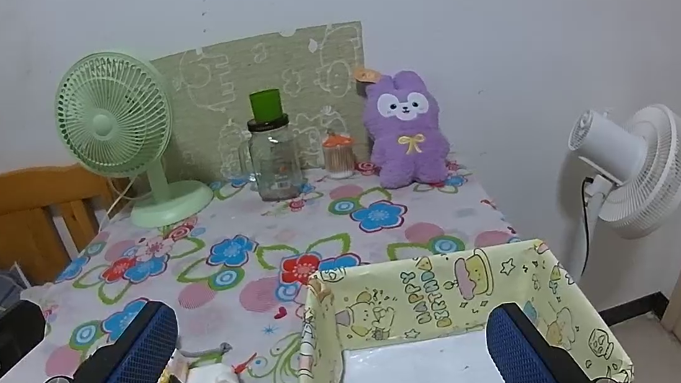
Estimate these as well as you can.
direction to move the green desk fan to reach the yellow cartoon-print box at (394, 303), left or right: right
Which way the green lid moves to reach the green desk fan, left or right in the image: left.
toward the yellow cartoon-print box at (394, 303), the camera-relative depth direction for the purple plush bunny: closer
